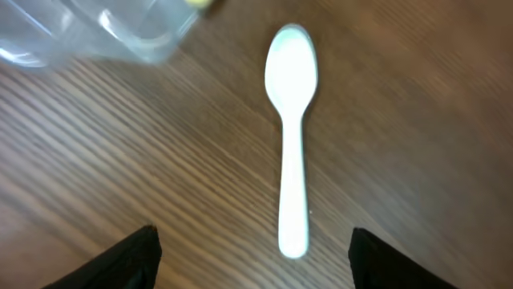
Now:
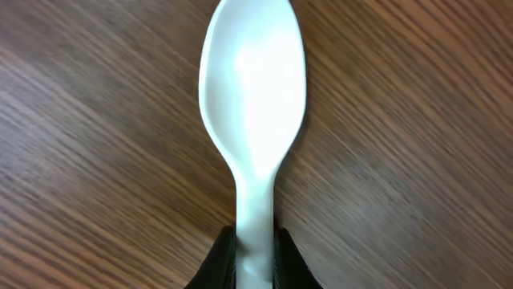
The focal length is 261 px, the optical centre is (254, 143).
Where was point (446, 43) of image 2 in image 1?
[410, 56]
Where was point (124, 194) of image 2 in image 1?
[240, 132]
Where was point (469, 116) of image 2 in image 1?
[426, 95]
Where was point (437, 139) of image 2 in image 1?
[408, 107]
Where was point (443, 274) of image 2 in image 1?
[416, 190]
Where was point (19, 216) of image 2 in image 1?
[187, 141]
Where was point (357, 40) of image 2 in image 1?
[362, 55]
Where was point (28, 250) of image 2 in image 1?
[189, 160]
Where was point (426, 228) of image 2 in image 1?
[403, 160]
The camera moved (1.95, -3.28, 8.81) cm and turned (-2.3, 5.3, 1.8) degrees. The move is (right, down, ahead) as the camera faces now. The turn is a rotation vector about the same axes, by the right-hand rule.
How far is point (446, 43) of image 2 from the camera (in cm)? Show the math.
In image 1: (410, 56)
Lens distortion: small
With the camera's turn undone = (410, 56) rotated by (2.3, -5.3, -1.8) degrees = (378, 44)
Disparity in x = 378 − 446 = -68 px
Pixels from centre = 378 − 254 = 124 px
Depth = (focal length × move right − pixels from centre × move ahead) ÷ disparity = (261 × 1.95 − 124 × 8.81) ÷ (-68) = (508.95 − 1092.44) ÷ (-68) = -583.49 ÷ (-68) = 8.6 cm
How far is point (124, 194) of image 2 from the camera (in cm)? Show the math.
In image 1: (240, 132)
Lens distortion: small
With the camera's turn undone = (240, 132) rotated by (2.3, -5.3, -1.8) degrees = (215, 122)
Disparity in x = 215 − 124 = 91 px
Pixels from centre = 215 − 254 = -39 px
Depth = (focal length × move right − pixels from centre × move ahead) ÷ disparity = (261 × 1.95 − (-39) × 8.81) ÷ 91 = (508.95 − (-343.59)) ÷ 91 = 852.54 ÷ 91 = 9.4 cm
